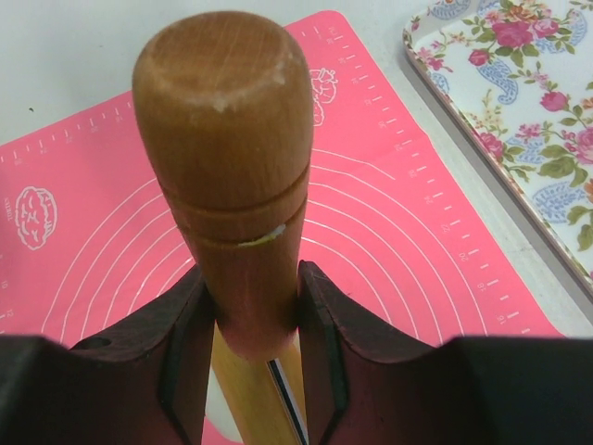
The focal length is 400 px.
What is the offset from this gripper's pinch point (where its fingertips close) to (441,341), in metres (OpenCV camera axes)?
(0.093, 0.046, 0.074)

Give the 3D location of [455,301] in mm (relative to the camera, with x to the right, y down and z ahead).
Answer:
(87, 44, 229)

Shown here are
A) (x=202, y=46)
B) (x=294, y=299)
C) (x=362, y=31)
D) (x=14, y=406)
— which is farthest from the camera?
(x=362, y=31)

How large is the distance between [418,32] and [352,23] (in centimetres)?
4.7

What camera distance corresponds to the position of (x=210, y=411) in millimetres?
209

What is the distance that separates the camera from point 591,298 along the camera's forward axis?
0.229 m

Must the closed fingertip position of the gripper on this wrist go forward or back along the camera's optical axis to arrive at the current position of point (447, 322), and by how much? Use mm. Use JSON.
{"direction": "forward", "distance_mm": 77}

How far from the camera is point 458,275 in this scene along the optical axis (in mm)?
234

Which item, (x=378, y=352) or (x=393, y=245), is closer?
(x=378, y=352)

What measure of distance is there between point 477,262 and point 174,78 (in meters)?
0.218

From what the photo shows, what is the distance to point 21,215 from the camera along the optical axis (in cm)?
25.2

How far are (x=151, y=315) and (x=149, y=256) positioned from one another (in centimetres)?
16.2

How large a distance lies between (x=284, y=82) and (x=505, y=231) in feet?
0.715

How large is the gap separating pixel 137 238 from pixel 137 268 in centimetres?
1.9

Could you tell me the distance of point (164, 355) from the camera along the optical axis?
2.79 inches

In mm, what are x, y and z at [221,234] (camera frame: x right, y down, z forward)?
(-15, 2, 82)

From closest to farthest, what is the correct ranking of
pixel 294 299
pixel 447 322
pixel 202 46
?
pixel 202 46
pixel 294 299
pixel 447 322

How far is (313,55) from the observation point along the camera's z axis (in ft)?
0.943

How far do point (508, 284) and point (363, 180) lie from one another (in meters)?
0.100

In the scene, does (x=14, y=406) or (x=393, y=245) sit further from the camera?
(x=393, y=245)

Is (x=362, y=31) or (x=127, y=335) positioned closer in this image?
(x=127, y=335)

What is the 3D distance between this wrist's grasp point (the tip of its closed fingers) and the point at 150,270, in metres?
0.117

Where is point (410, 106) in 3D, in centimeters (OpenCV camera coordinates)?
(7.5, -7.7, 27.2)

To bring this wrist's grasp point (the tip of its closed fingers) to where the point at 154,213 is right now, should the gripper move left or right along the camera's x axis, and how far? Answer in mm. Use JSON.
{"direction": "left", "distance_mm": 76}

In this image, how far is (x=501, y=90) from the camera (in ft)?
0.885

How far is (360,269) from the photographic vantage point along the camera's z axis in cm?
23.6

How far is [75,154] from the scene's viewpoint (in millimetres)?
266
